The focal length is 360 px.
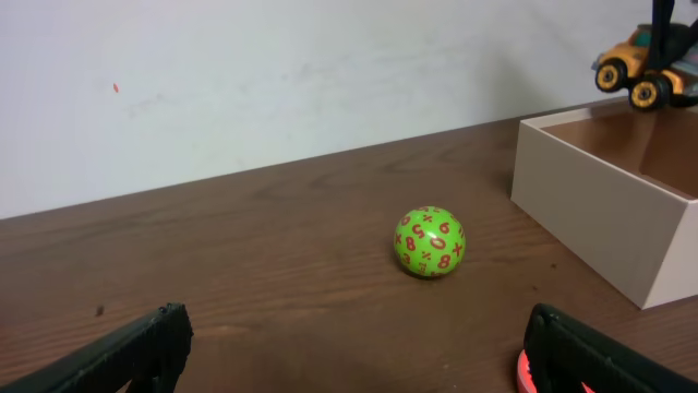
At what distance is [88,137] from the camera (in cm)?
53.1

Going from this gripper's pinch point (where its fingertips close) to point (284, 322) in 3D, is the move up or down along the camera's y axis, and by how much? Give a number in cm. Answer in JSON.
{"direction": "down", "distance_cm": 7.9}

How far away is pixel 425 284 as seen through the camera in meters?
0.337

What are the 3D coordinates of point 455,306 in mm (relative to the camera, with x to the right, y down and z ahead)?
(91, 95, 310)

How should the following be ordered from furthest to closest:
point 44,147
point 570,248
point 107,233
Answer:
point 44,147 > point 107,233 > point 570,248

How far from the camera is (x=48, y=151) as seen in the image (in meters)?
0.530

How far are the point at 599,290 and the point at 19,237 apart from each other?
0.727 metres

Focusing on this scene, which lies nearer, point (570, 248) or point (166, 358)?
point (166, 358)

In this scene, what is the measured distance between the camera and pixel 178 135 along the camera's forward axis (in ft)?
1.827

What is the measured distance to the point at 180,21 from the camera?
48.3cm

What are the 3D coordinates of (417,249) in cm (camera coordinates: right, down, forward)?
(5.8, 4.6, 31.5)

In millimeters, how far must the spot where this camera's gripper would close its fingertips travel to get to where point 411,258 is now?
234

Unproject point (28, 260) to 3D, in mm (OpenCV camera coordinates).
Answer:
(-420, 82, 456)

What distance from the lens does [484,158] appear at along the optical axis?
0.542m

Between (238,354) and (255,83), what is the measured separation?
15.58 inches

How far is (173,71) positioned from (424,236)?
43.7 centimetres

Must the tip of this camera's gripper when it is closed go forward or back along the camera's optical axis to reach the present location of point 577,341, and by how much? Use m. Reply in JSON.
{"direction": "back", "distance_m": 0.022}

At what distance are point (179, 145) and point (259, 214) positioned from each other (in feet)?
0.660

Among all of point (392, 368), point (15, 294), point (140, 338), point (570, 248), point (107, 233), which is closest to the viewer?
point (140, 338)

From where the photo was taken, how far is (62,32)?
464mm

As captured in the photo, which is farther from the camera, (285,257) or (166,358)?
(285,257)

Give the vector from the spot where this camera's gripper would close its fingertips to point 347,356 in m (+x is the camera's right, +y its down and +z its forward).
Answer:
(-0.002, 0.093, 0.185)

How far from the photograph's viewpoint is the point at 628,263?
0.285m

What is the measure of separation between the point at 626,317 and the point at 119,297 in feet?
1.563

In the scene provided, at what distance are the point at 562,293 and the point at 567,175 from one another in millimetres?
109

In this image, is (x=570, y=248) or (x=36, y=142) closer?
(x=570, y=248)

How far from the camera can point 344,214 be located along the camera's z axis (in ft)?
1.499
